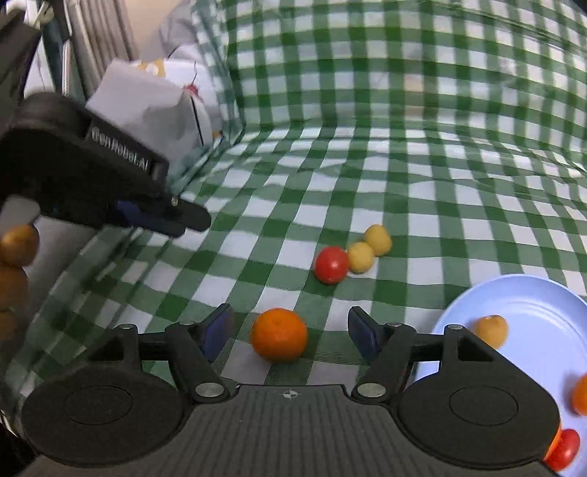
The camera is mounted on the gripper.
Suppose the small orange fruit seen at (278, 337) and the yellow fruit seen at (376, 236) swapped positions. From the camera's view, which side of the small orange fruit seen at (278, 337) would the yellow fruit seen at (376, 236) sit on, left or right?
left

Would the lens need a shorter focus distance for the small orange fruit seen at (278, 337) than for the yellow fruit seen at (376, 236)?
yes

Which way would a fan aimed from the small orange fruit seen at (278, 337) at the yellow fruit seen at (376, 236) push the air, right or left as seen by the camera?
right

